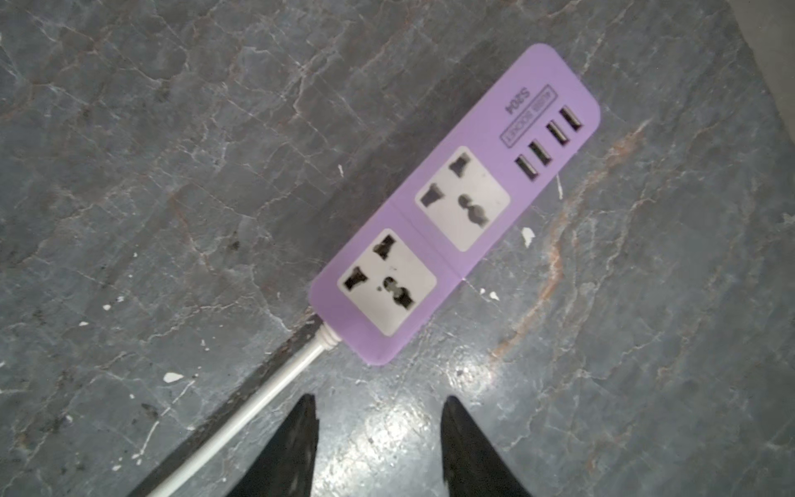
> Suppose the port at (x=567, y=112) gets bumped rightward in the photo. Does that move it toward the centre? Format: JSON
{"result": "no"}
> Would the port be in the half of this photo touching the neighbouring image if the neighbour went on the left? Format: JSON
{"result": "no"}
